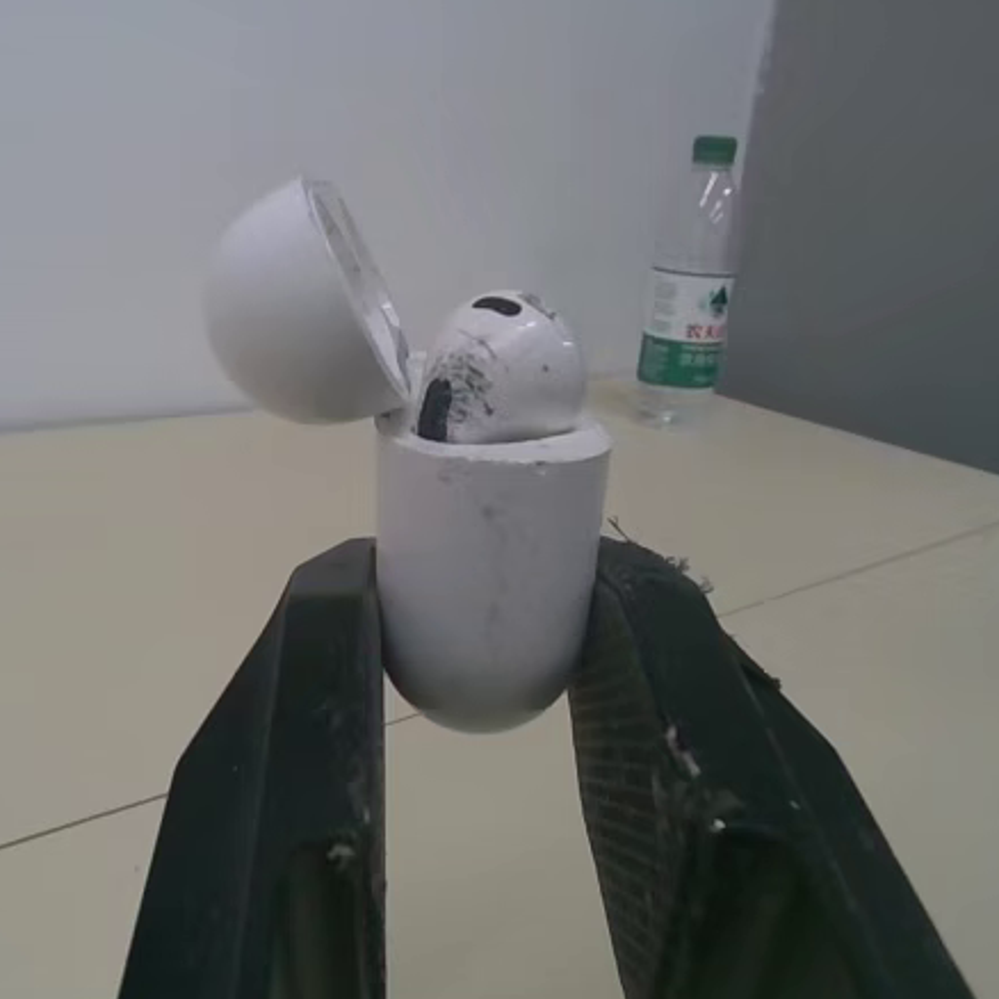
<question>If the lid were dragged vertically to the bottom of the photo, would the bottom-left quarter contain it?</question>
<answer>yes</answer>
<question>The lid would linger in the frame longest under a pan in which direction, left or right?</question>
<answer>left</answer>
